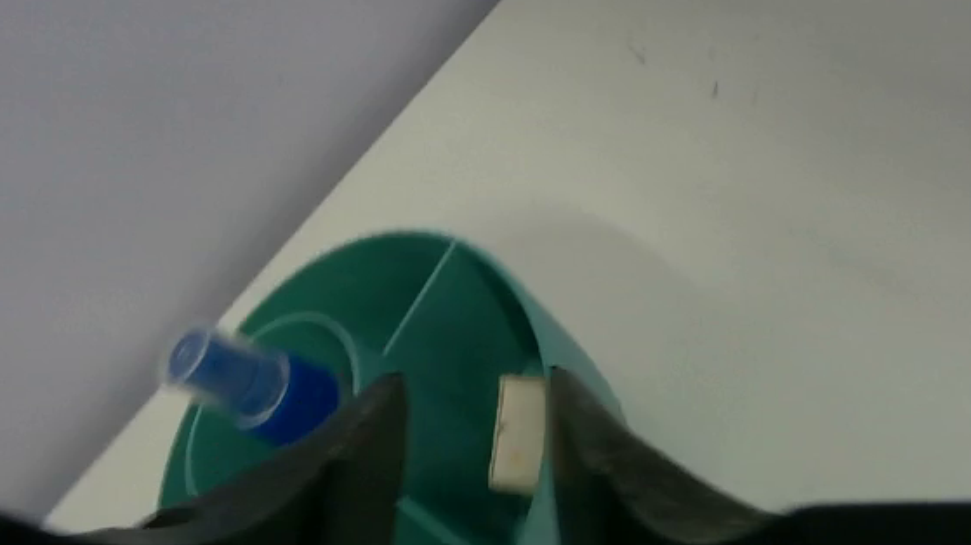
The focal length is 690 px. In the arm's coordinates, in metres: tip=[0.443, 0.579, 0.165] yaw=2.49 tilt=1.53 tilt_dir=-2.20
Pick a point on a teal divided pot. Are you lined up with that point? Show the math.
Teal divided pot: at (351, 294)
Spot straight below the gripper: (528, 433)
Error right in the image ≈ -0.076 m
Error up in the image ≈ 0.080 m
Image right, in the arm's axes = (cos(yaw), sin(yaw)) = (cos(2.49), sin(2.49)) = (-0.795, 0.606)
Image up, in the arm's axes = (-sin(yaw), cos(yaw)) = (-0.606, -0.795)
Move = error right · image right + error up · image up = -0.076 · (-0.795, 0.606) + 0.080 · (-0.606, -0.795) = (0.012, -0.110) m
Target = tip + move = (0.443, 0.579) + (0.012, -0.110) = (0.455, 0.469) m
Length of the move = √(0.012² + (-0.110)²) = 0.111 m
Lined up (within 0.02 m)? 0.111 ≥ 0.02, so no
